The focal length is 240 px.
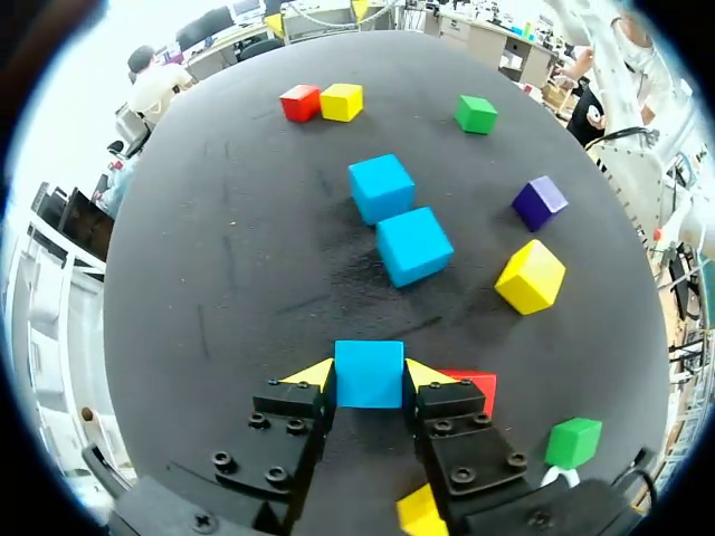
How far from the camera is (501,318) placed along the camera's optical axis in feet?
0.431

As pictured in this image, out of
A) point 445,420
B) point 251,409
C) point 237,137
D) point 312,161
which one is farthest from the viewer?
point 237,137

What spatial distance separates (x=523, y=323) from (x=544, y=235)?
3.15 inches

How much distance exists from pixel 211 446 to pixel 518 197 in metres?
0.291

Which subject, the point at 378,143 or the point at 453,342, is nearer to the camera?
the point at 453,342

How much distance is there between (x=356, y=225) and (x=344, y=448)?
141 mm

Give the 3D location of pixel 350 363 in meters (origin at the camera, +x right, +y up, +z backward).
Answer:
(-0.008, -0.041, -0.101)

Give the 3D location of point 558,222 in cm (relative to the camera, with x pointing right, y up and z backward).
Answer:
(16.9, 4.5, -15.6)

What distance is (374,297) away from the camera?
138mm

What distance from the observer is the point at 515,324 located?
130 millimetres

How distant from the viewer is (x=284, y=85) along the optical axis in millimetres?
244

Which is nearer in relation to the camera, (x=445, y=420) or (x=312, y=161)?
(x=445, y=420)

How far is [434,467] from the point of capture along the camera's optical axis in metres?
0.048

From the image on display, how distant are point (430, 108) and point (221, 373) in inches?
12.14

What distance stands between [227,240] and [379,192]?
0.118 m

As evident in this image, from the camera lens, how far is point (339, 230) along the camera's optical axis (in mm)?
154

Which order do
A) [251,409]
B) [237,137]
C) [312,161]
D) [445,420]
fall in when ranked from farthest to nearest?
[237,137] > [312,161] > [251,409] > [445,420]

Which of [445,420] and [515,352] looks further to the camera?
[515,352]

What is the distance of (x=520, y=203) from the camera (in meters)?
0.152

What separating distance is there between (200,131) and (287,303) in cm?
29.6

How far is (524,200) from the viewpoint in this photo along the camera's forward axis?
5.71 inches

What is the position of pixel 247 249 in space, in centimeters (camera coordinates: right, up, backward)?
(-8.6, 1.7, -15.1)

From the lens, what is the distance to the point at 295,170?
17.5 cm
